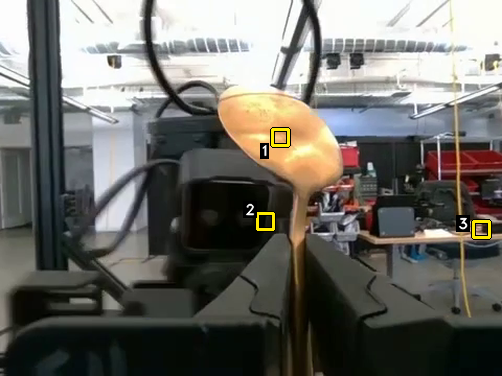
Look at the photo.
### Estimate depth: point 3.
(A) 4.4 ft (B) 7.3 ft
(B) 7.3 ft

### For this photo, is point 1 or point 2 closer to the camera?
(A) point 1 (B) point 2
(A) point 1

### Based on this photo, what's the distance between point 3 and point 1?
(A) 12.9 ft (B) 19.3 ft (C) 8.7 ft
(C) 8.7 ft

